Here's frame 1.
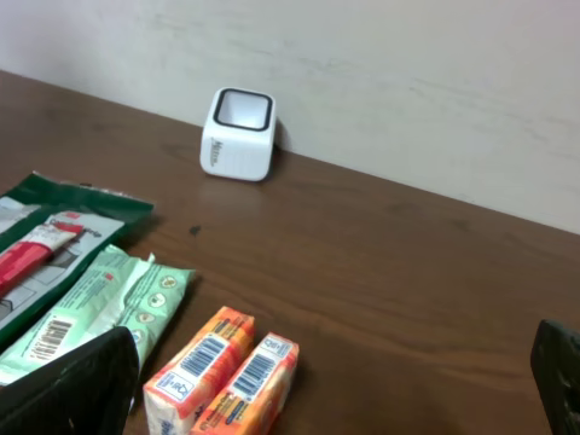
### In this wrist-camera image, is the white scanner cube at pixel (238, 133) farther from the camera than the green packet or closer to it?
Farther.

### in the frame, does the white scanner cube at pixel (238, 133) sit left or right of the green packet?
Right.

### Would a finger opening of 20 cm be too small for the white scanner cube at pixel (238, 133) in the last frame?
No.

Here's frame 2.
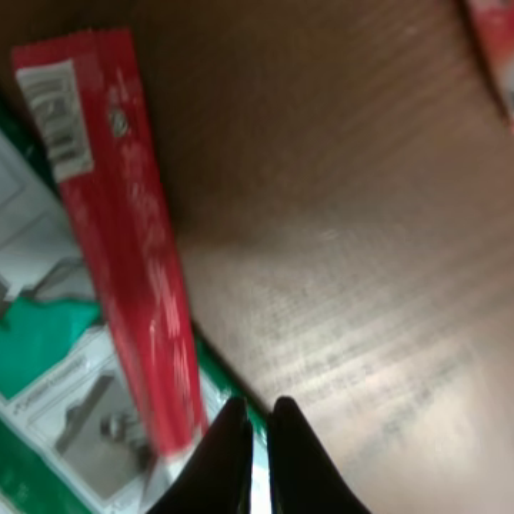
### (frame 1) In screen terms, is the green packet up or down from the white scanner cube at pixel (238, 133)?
Down.

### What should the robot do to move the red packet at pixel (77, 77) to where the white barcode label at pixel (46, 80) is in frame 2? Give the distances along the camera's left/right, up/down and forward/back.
Left by 0.8 cm / down by 0.1 cm / back by 0.0 cm.

